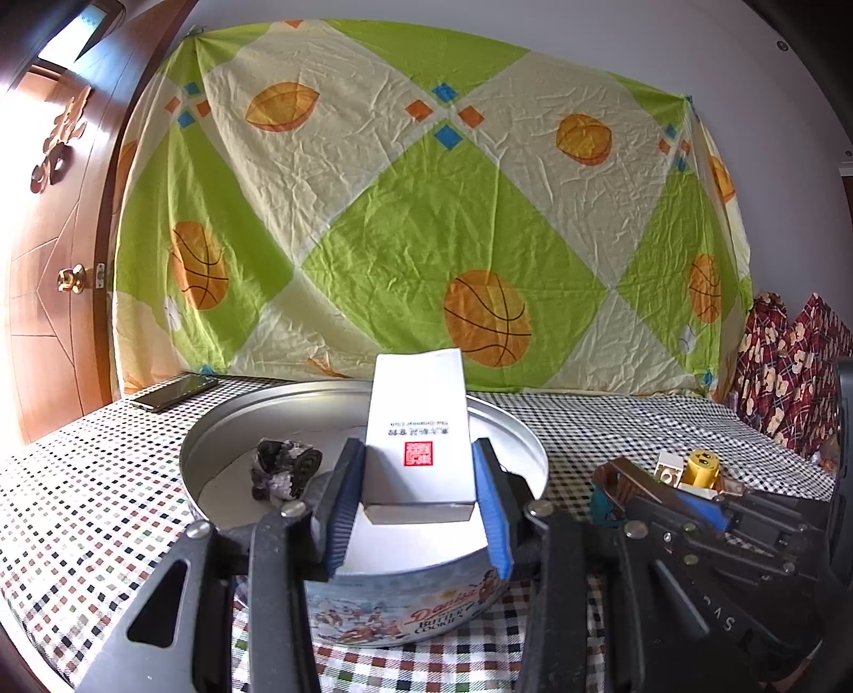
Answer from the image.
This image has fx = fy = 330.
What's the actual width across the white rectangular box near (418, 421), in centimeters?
about 4.0 cm
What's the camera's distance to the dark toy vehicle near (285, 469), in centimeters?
about 22.2 cm
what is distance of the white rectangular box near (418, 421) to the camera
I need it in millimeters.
about 127 mm
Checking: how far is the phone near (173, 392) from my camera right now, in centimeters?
about 41.3 cm
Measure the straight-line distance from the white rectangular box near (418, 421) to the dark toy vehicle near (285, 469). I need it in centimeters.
about 14.9 cm
